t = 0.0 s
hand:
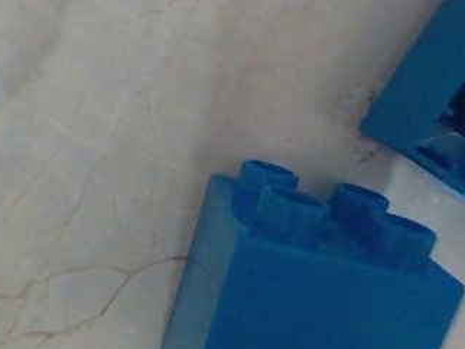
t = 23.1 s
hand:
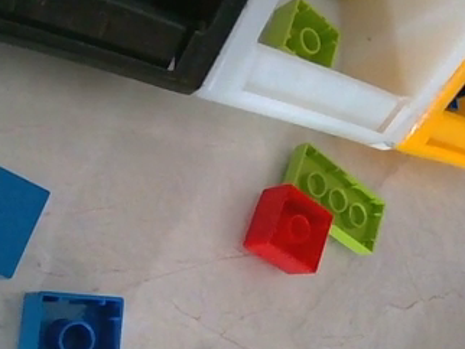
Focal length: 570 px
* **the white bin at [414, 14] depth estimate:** 29.2 cm
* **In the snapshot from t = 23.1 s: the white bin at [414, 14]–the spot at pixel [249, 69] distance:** 11.0 cm
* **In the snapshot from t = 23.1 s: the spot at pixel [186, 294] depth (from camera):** 24.6 cm
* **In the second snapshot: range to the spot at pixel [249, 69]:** 23.4 cm
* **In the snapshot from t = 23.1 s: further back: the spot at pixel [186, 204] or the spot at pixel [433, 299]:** the spot at pixel [433, 299]
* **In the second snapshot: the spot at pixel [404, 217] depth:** 34.4 cm
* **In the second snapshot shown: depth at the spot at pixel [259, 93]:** 24.4 cm
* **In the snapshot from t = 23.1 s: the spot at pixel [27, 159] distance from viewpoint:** 21.7 cm
